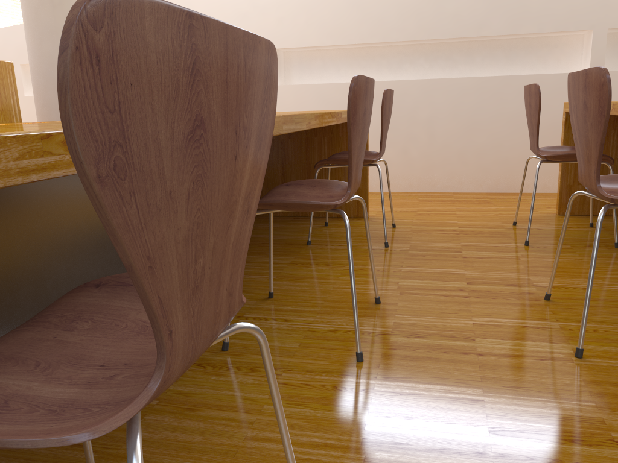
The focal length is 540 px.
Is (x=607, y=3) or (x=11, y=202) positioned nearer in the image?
(x=11, y=202)

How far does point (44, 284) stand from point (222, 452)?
87 cm

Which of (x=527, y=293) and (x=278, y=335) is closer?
(x=278, y=335)

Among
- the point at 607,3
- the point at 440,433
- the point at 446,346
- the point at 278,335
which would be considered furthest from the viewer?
the point at 607,3

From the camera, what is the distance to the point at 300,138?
303 cm

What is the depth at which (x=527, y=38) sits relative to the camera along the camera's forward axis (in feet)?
12.1

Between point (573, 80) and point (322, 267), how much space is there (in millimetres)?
1113

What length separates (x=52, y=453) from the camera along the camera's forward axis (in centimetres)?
101

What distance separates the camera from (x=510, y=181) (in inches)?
147

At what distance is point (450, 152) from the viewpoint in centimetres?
378

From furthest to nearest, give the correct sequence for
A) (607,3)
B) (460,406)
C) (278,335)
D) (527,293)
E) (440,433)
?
(607,3) → (527,293) → (278,335) → (460,406) → (440,433)

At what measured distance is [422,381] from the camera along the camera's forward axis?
1.23m

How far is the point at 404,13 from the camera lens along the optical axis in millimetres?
3644

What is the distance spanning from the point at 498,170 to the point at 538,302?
7.32ft

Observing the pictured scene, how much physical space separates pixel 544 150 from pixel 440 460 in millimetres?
2033

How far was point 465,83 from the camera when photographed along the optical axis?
365cm

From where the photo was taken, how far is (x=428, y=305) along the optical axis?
1687 millimetres

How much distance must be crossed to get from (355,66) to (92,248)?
2.79 metres

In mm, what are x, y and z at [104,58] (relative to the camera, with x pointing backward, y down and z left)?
(-308, -100, 117)

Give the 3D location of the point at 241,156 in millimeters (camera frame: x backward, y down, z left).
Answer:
(-508, -71, 64)

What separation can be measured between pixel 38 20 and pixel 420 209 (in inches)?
86.7

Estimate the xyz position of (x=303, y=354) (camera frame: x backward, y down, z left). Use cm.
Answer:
(-138, 32, 1)

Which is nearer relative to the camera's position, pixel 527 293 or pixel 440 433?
pixel 440 433
